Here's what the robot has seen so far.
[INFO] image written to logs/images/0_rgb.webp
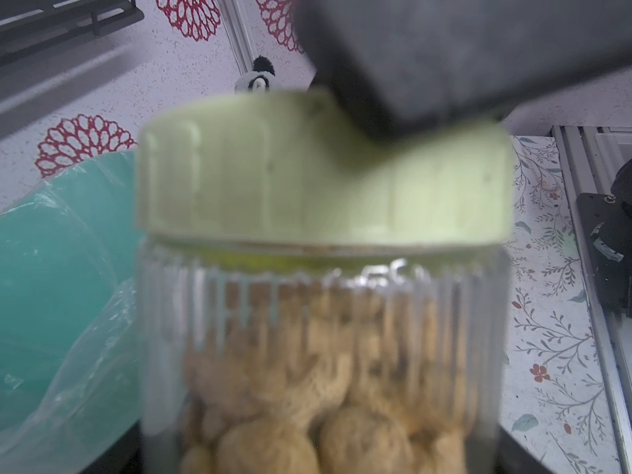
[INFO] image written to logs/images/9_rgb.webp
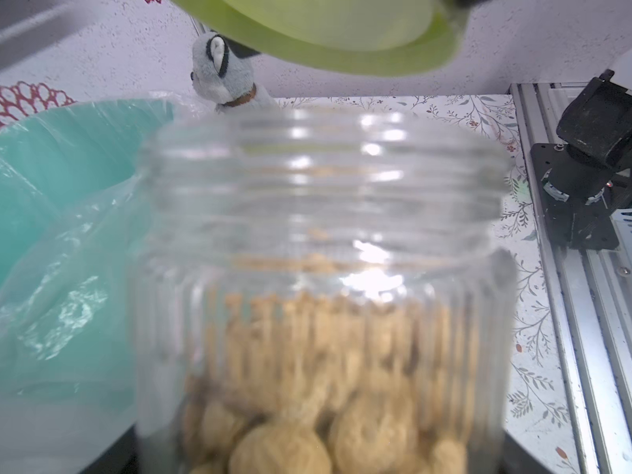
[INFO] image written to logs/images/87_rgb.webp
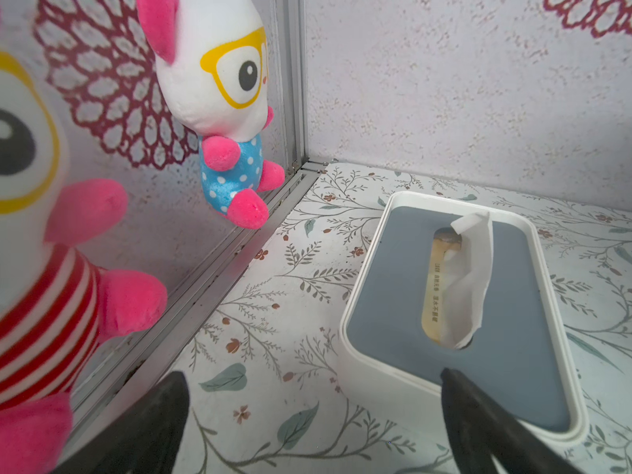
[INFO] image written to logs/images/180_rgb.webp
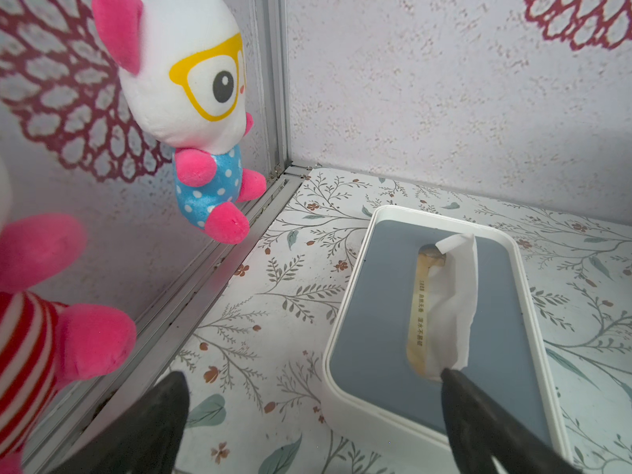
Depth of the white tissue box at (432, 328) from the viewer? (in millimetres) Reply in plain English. 163 millimetres, roughly.
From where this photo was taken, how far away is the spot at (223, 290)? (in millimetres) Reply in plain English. About 265 millimetres.
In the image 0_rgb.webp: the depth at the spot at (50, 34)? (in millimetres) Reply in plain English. About 344 millimetres.
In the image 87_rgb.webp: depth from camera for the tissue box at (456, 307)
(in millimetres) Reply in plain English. Approximately 163 millimetres.
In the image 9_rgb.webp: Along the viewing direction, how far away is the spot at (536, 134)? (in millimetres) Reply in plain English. 472 millimetres or so.
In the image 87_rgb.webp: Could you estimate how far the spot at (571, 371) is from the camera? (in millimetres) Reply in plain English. Looks like 132 millimetres.
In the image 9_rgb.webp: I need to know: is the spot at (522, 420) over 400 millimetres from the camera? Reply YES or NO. NO
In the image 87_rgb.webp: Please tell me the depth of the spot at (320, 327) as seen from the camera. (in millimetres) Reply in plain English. Depth: 222 millimetres.
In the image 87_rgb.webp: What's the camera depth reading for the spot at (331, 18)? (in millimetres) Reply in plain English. Somewhere near 371 millimetres.
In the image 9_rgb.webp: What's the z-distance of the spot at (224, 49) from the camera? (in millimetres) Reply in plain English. 432 millimetres from the camera.
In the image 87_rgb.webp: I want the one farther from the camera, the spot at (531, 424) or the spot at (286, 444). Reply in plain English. The spot at (286, 444) is farther.
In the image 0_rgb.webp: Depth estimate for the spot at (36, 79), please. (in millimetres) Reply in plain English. I'd estimate 391 millimetres.
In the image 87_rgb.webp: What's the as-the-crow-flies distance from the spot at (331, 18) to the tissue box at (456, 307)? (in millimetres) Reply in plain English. About 397 millimetres.
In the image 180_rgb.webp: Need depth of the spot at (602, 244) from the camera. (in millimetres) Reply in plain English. Maybe 297 millimetres.
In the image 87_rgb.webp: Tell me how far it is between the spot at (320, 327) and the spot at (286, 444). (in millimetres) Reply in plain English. Somewhere around 78 millimetres.
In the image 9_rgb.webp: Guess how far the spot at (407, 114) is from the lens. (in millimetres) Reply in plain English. Its depth is about 564 millimetres.
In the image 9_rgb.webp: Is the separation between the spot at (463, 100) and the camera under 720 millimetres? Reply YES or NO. YES
